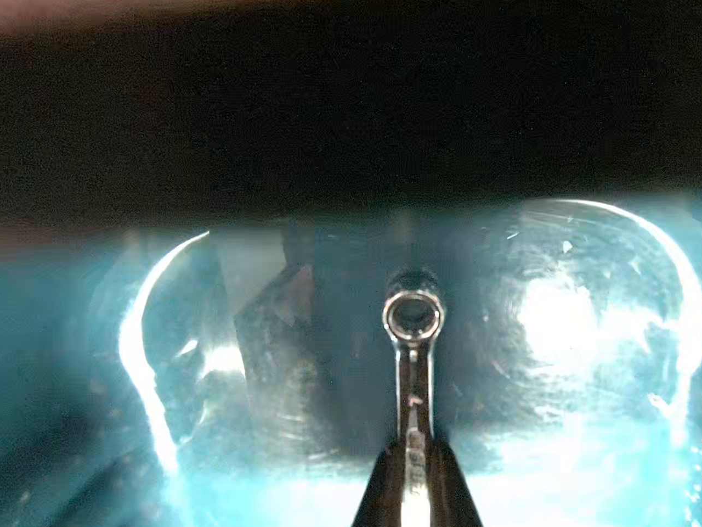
Prompt: Give me the range from the camera to the point at (146, 447).
Response: 4.2 inches

Prompt: Tell me how far into the scene the point at (423, 301) sits, measured from the camera.
Response: 3.3 inches

Prompt: Can you tell how far the point at (154, 299) is from the camera?
Response: 3.8 inches

Prompt: From where this photo was taken, how far away is the point at (124, 131)?
Response: 3.2 inches

Prompt: Please tell me the depth of the point at (168, 315) as seen from the camera.
Response: 3.9 inches

